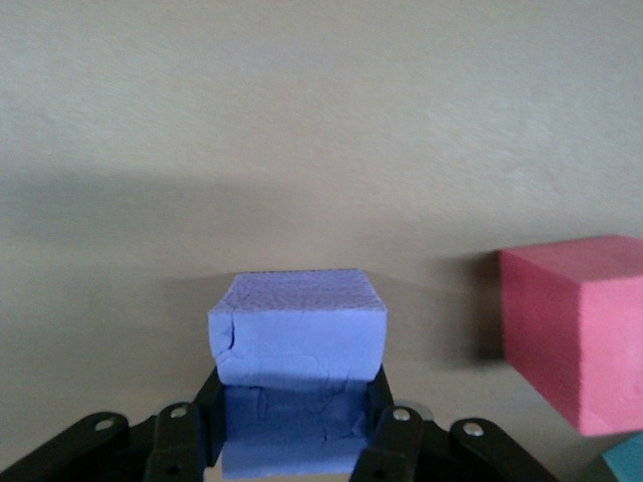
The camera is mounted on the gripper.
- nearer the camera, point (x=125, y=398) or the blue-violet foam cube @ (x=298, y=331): The blue-violet foam cube @ (x=298, y=331)
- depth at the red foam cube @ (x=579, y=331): 13 cm
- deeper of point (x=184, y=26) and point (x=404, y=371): Point (x=404, y=371)
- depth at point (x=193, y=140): 17 cm
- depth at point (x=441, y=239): 18 cm
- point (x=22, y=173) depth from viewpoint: 17 cm
